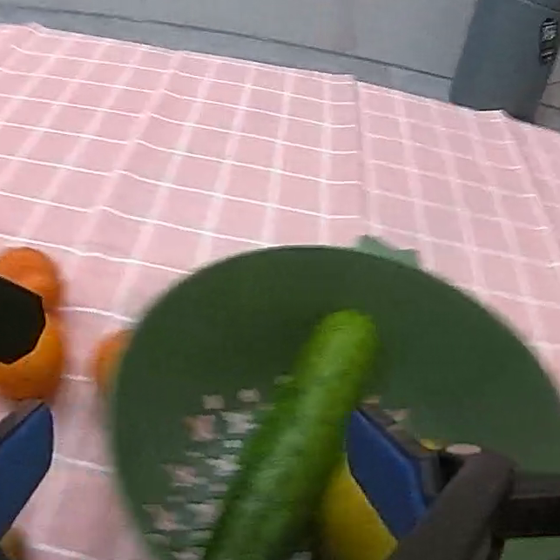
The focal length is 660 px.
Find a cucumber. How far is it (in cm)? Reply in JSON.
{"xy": [291, 456], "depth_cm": 25.2}
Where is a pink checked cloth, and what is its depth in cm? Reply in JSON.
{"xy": [131, 161], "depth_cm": 48.9}
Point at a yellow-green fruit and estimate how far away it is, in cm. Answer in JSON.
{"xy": [354, 539], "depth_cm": 23.5}
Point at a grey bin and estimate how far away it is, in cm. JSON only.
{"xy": [523, 12], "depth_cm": 135.3}
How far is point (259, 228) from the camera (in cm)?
44.5
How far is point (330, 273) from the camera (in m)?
0.309
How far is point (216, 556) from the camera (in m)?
0.234
